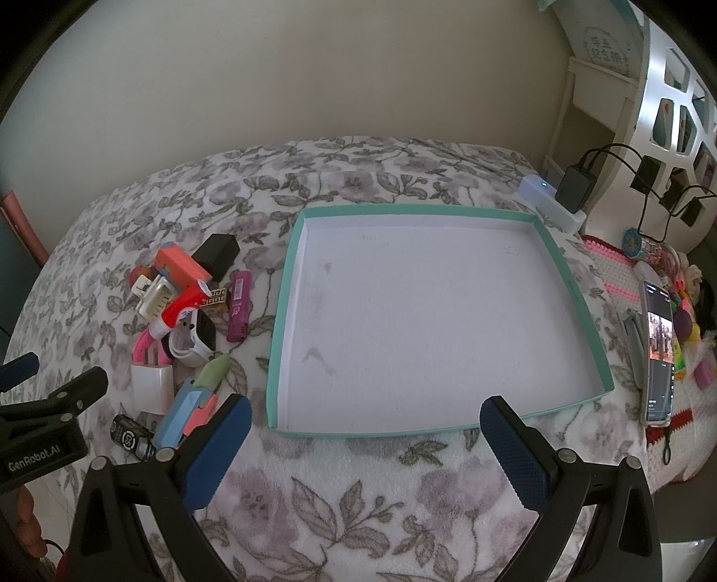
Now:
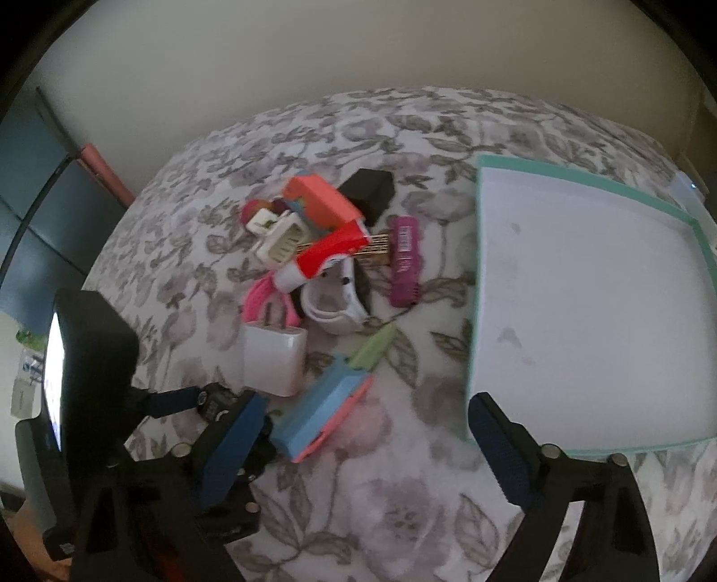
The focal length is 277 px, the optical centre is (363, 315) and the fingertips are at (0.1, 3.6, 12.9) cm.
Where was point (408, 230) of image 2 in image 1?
[241, 282]
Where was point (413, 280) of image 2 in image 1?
[243, 320]
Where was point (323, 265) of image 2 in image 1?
[179, 317]
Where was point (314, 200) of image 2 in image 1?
[174, 266]
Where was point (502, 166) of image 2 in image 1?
[323, 215]
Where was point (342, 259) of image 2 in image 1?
[191, 311]
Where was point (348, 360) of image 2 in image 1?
[192, 384]
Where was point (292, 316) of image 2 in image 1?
[163, 356]
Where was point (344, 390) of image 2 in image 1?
[190, 404]
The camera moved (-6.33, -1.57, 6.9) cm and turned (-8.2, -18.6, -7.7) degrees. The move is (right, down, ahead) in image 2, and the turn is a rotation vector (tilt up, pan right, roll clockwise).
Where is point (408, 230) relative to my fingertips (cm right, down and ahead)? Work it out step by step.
Same point in image 1: (241, 282)
Lens distortion: too large to triangulate
Estimated depth ≈ 21.0 cm
Right of the camera ≈ 3.6 cm
Down from the camera ≈ -6.8 cm
Offset = (right, down, depth) - fingertips = (3.6, -6.8, 21.0) - (0.1, 3.6, 12.9) = (3.5, -10.4, 8.1) cm
Between the fingers? no
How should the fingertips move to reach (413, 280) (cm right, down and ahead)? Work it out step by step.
Same point in image 1: (243, 320)
Lens distortion: too large to triangulate
Estimated depth ≈ 19.0 cm
Right of the camera = (x - centre x) * depth / focal length = (413 - 363) * 19.0 / 277 = 3.4 cm
Down from the camera = (y - centre y) * depth / focal length = (280 - 315) * 19.0 / 277 = -2.4 cm
Offset = (right, down, depth) - fingertips = (3.4, -2.4, 19.0) - (0.1, 3.6, 12.9) = (3.3, -6.0, 6.1) cm
Between the fingers? no
